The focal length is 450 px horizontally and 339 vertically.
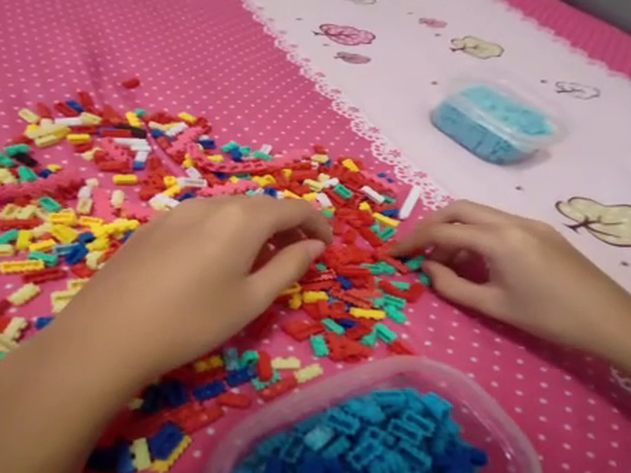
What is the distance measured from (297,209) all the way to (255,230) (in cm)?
3.5

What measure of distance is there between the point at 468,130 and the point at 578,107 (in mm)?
215

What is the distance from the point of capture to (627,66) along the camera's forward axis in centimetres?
64.7

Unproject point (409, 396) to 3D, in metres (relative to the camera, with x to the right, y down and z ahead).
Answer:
(0.042, 0.097, 0.211)

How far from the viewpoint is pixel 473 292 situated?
27.0 cm

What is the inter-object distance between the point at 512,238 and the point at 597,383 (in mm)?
128

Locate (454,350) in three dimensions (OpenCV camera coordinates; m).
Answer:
(0.078, 0.085, 0.262)

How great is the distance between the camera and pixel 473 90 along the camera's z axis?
433mm

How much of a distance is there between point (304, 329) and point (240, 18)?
49.4 cm

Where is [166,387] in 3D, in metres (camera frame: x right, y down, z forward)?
(-0.069, 0.093, 0.205)

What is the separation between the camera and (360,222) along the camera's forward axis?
32.1 centimetres

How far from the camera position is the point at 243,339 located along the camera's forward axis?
9.52 inches

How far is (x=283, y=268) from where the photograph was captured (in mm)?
202

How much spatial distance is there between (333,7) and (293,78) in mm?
270

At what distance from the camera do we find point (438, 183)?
378 mm

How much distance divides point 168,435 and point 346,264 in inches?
6.19

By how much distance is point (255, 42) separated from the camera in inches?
18.90

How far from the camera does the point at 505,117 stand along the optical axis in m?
0.414
